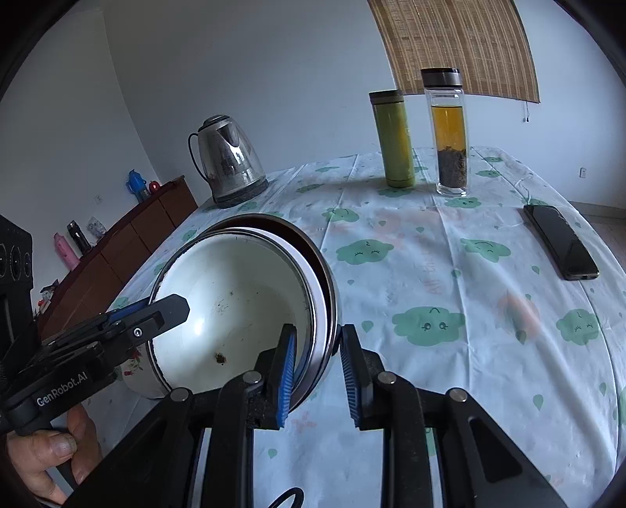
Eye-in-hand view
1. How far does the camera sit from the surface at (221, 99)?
It's roughly 59 in from the lens.
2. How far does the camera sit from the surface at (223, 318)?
It's roughly 6 in from the lens.
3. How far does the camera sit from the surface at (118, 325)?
It's roughly 4 in from the lens.
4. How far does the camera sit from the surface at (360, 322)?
It's roughly 9 in from the lens.
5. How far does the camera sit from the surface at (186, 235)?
It's roughly 21 in from the lens.
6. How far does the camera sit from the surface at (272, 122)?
It's roughly 62 in from the lens.
